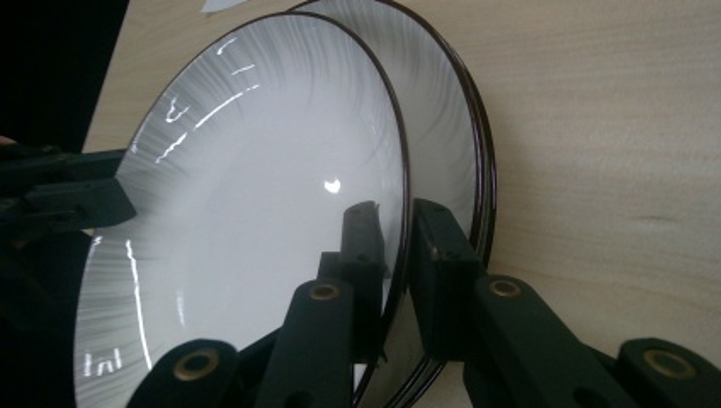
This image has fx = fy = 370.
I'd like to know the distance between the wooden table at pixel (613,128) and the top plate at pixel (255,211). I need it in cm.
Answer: 15.2 centimetres.
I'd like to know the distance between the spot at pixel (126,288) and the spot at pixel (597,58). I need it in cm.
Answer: 24.1 centimetres.
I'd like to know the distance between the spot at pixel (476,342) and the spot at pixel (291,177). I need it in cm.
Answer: 12.6 centimetres.
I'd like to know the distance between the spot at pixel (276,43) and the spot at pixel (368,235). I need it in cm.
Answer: 12.4 centimetres.
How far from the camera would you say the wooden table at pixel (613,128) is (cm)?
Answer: 11.8 centimetres.
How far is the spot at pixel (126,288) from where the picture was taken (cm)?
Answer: 20.0 centimetres.
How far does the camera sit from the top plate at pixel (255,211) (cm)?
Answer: 18.5 centimetres.
